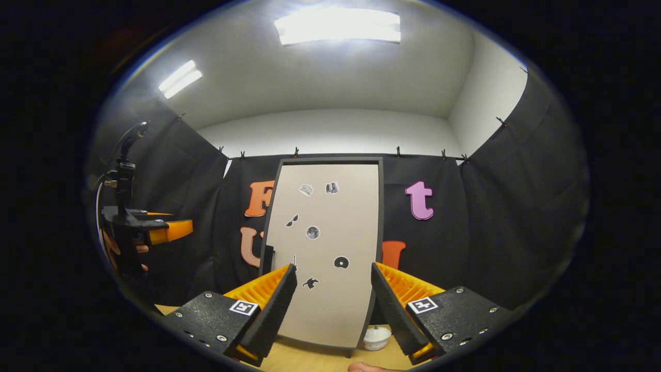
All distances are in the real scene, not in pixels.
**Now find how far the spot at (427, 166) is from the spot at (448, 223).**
Just about 44.5 centimeters.

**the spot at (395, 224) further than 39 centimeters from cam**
yes

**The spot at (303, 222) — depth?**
I'd say 52.9 centimeters.

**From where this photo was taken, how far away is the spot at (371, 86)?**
About 154.8 centimeters.

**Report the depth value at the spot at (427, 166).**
The spot at (427, 166) sits about 95.8 centimeters away.

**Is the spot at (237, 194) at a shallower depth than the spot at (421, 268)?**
no

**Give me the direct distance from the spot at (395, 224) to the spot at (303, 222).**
Somewhere around 56.0 centimeters.

